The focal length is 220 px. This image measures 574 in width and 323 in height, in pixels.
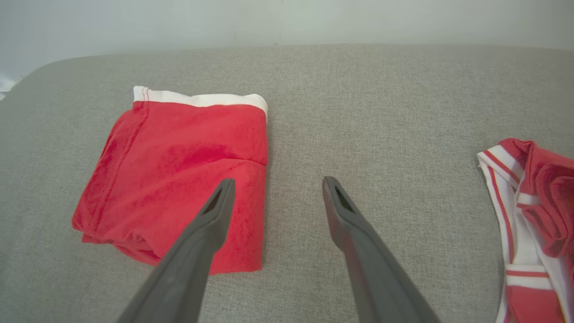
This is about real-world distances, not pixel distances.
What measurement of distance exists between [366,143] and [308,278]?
14.0 centimetres

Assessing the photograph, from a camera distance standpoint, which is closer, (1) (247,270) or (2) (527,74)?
(1) (247,270)

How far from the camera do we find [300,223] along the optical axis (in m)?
0.200

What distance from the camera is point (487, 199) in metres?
0.187

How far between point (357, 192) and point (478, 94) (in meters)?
0.189

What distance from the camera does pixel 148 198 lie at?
0.592ft

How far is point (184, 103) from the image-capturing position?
0.221m

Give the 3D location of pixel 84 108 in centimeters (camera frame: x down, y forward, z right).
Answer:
(-10.2, 31.4, -29.7)

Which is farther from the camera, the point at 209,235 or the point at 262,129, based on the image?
the point at 262,129

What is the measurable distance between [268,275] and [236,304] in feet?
0.117

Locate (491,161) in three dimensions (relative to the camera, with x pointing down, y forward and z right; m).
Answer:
(-0.015, 0.189, 0.180)

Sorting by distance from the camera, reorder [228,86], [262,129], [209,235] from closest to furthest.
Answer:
1. [209,235]
2. [262,129]
3. [228,86]

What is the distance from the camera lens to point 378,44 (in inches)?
12.11

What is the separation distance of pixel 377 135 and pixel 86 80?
459 mm

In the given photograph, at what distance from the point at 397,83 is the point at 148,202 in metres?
0.290

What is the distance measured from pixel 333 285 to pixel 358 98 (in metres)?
0.201

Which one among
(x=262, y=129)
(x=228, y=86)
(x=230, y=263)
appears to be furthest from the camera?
(x=228, y=86)

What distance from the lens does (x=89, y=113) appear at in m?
0.307

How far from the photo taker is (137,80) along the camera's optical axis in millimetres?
329

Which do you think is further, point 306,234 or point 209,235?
point 306,234

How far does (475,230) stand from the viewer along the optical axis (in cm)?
17.8

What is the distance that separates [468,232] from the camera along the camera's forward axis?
7.01 inches

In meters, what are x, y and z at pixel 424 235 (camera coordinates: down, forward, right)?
(0.048, 0.181, 0.114)
